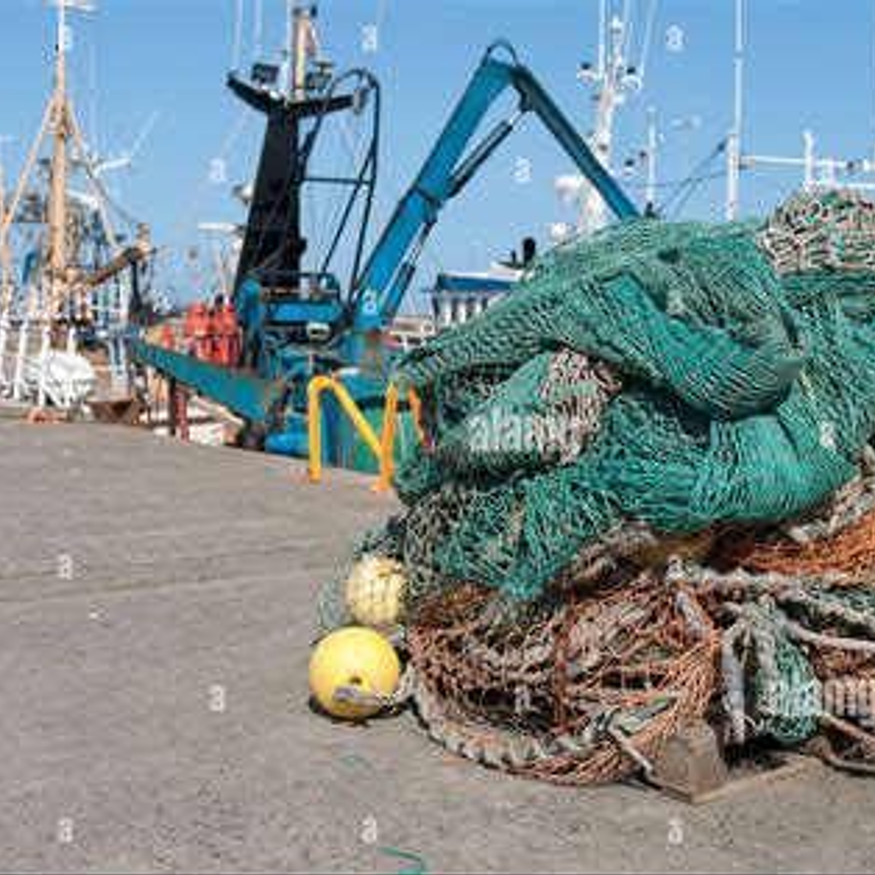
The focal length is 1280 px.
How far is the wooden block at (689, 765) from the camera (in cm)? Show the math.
Edge pixels: (652, 764), (726, 764)
Actual size ≈ 23.2 cm
Size in pixels = 726 − 652 = 74 px
Depth = focal length × actual size ÷ size in pixels = 1280 × 23.2 ÷ 74 = 401.3 cm
